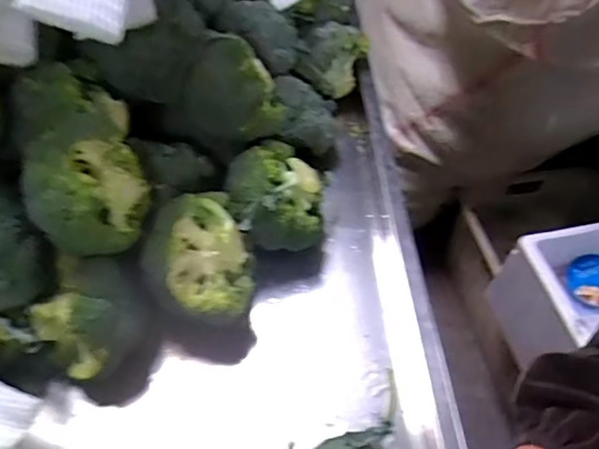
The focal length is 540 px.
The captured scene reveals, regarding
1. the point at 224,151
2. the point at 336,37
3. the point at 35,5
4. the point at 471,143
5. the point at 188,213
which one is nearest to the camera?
the point at 35,5

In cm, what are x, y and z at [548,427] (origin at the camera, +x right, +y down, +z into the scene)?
(15.0, 12.3, 32.7)

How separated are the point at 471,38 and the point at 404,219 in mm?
582

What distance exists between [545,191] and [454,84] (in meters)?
0.496

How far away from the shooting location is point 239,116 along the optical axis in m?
0.573

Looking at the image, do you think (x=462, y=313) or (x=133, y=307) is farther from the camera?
(x=462, y=313)

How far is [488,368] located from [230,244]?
1.093 metres

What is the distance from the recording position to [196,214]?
20.79 inches

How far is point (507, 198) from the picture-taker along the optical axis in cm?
141.5

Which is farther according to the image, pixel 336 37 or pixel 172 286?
pixel 336 37

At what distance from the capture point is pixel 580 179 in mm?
1453

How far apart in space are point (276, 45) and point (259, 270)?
0.278 m

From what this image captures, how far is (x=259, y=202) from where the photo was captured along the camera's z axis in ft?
1.799

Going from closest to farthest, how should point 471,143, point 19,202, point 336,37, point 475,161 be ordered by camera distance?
point 19,202 < point 336,37 < point 471,143 < point 475,161

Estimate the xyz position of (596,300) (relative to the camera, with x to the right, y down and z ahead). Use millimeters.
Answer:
(567, 145, 1038)

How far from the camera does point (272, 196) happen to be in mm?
556

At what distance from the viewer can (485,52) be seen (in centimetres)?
104.4

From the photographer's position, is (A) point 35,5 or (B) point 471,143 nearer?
(A) point 35,5

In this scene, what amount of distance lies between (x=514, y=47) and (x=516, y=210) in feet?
2.066

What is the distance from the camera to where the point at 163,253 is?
491mm

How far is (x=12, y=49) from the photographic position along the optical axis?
465mm

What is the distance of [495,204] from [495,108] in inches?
18.40

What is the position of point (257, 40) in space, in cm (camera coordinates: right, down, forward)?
(-5.1, -22.3, 65.1)
